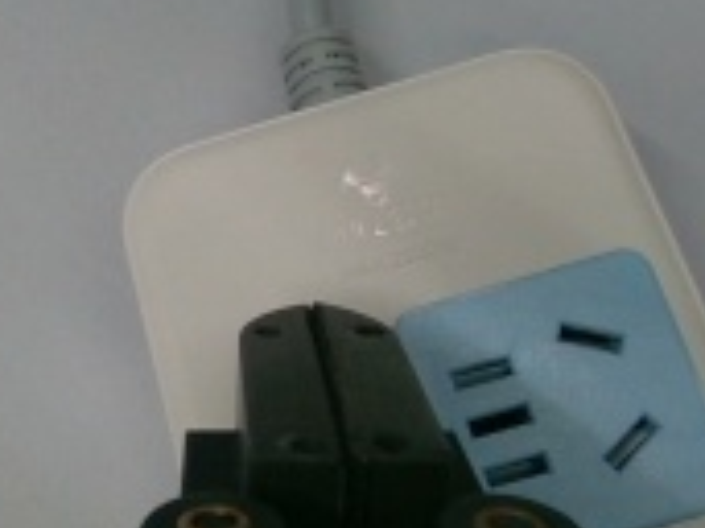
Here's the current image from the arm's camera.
The blue socket panel at pixel (558,398) lies at roughly 12 cm from the camera.
Depth-wise, the spot at (698,117) exceeds the spot at (340,525) by 9 cm.
Comparing the spot at (47,101) and the spot at (212,154), the smaller distance from the camera belongs to the spot at (212,154).
The vector from the spot at (327,332) to the blue socket panel at pixel (558,398) has a length of 4 cm.
Looking at the spot at (18,84) and the spot at (327,332), what sits nearer the lens is the spot at (327,332).
From the viewpoint of this photo, the spot at (121,472) is 14 cm away.
